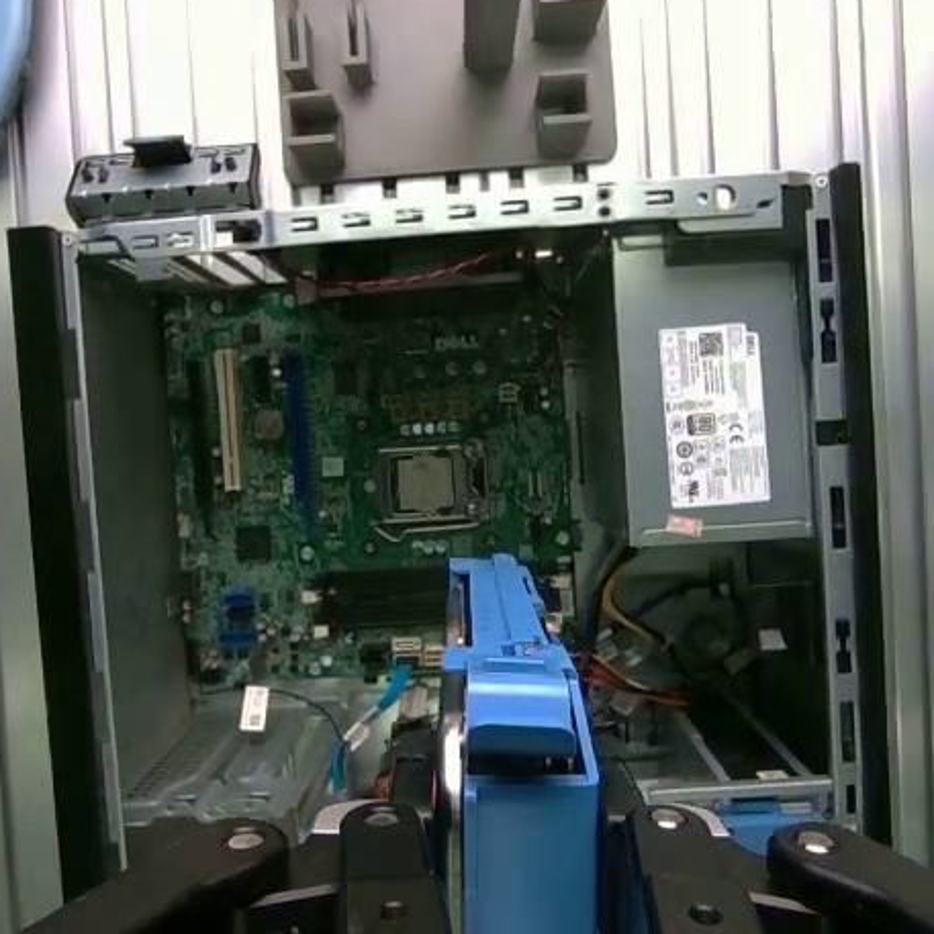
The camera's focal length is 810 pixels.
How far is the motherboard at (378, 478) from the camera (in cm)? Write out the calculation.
Real size: about 24.0 cm
Endpoints: (179, 491), (568, 466)
Size in the image = sqrt((568 - 179)^2 + (491 - 466)^2) = 390 px
Distance from the camera = focal length * real size / size in the image = 810 * 24.0 / 390 = 49.8 cm
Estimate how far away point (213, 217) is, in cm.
33.9
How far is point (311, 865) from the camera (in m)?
0.109
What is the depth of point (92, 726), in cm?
35.1
